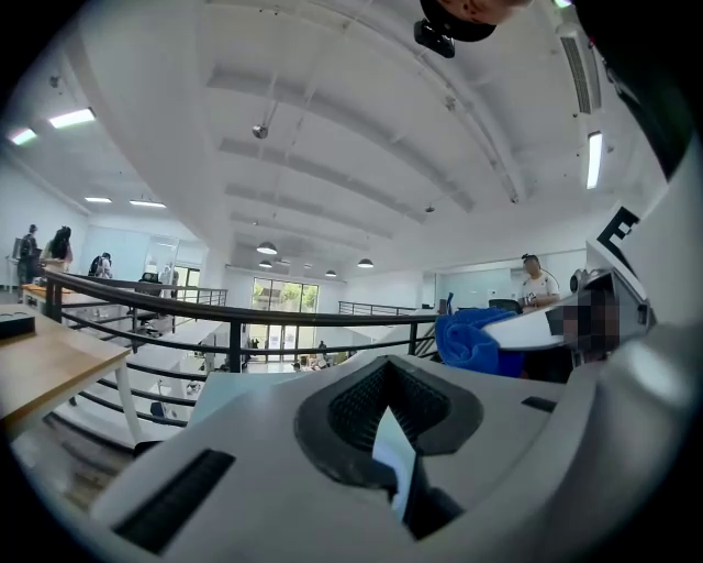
Estimate the distance from the camera to the surface at (263,132).
1.39 m
Between the surface at (238,180) and the surface at (236,255), how far is it?
3.20 m
please estimate depth for the surface at (212,278)
4.60 m
For the surface at (238,180) and the surface at (288,291), which is farther from the camera?
The surface at (288,291)
